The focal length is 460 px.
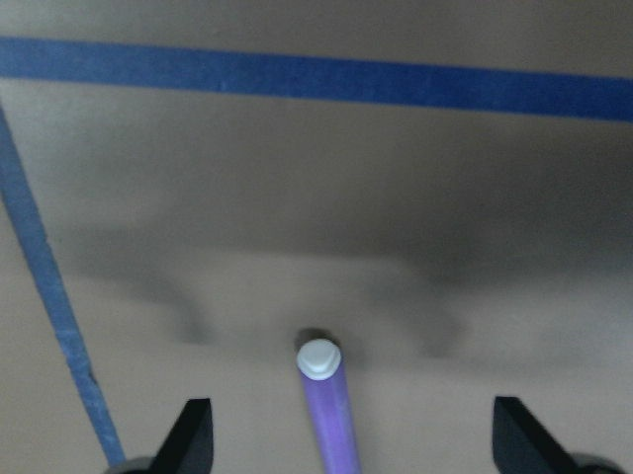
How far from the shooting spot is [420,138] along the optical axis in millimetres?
117

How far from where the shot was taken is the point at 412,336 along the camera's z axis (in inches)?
6.20

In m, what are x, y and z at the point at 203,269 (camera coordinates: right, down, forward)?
(-0.038, 0.010, 0.147)

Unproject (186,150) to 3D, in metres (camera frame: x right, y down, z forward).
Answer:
(-0.036, -0.023, 0.123)

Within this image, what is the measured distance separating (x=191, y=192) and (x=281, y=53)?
47mm

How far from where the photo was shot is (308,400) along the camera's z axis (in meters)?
0.172

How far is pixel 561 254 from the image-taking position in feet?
0.441

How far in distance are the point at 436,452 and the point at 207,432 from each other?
10.8cm

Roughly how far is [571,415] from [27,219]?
20.5 centimetres

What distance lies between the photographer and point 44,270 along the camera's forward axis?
15.1cm

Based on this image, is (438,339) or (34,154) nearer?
(34,154)

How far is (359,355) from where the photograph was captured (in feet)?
0.543

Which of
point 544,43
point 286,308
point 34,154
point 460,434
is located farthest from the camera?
point 460,434

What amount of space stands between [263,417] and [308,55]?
146 mm

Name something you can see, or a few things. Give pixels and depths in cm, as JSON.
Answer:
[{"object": "purple pen", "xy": [327, 411], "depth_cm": 17.0}]

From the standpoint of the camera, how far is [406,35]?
0.103 meters

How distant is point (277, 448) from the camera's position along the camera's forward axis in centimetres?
20.4

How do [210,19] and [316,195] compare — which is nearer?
[210,19]
